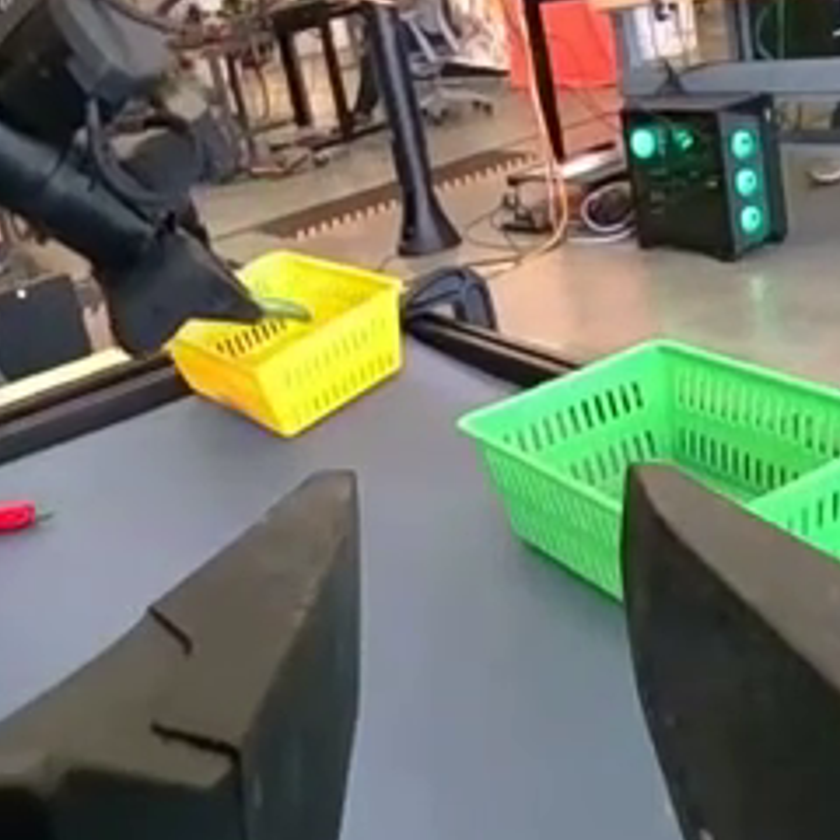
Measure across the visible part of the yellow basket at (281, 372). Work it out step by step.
Physical size ~ 11.9 cm
Opposite edges: (232, 408), (365, 274)
Size in the image = sqrt((365 - 232)**2 + (408 - 274)**2) = 189 px
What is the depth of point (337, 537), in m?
0.090
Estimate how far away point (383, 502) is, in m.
0.560
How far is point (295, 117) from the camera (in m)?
4.959
